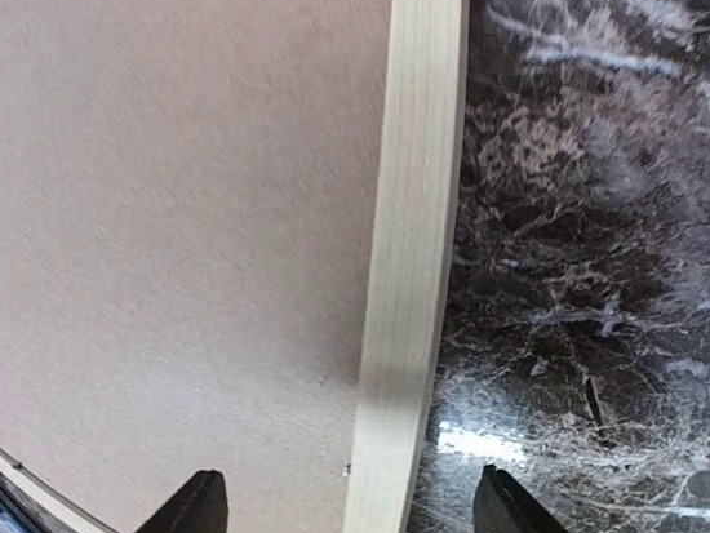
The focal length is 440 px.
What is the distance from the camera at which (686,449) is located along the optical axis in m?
0.106

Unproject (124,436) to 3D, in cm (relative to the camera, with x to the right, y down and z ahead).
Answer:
(-12.2, 9.0, 20.1)

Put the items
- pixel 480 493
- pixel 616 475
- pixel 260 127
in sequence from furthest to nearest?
pixel 260 127, pixel 616 475, pixel 480 493

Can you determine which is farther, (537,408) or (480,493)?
(537,408)

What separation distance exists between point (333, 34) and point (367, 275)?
8.2 cm

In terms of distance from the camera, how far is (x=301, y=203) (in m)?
0.146

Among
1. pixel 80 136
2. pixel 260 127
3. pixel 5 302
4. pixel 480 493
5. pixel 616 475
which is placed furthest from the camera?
pixel 5 302

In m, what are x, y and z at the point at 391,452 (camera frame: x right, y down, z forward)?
(0.012, 0.062, 0.138)

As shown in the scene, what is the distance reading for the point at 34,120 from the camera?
0.199 m

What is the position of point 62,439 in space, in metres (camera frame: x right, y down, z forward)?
(-0.189, 0.112, 0.228)

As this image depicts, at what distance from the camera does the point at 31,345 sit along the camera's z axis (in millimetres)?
225

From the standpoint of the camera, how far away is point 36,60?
7.73 inches

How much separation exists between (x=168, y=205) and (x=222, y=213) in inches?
1.13

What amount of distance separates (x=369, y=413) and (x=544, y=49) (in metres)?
0.126

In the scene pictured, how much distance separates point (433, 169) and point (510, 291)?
0.042 meters

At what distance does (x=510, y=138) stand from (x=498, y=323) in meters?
0.055

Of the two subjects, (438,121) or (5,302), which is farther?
(5,302)

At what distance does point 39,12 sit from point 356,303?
26.5 cm

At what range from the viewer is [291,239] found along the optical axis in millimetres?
149

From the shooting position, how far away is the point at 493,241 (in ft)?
0.411

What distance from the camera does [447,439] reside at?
138mm

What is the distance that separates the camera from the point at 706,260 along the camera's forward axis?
0.100 metres

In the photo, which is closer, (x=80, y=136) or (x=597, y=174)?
(x=597, y=174)
